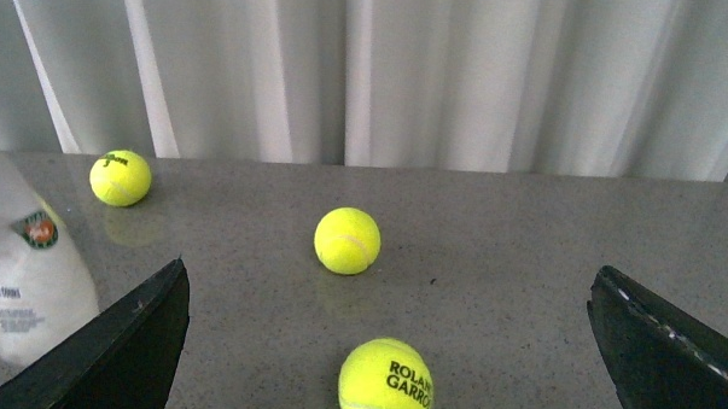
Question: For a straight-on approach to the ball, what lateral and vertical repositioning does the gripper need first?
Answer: 2.1 cm to the right / 21.8 cm down

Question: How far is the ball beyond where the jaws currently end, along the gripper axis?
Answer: roughly 12.8 cm

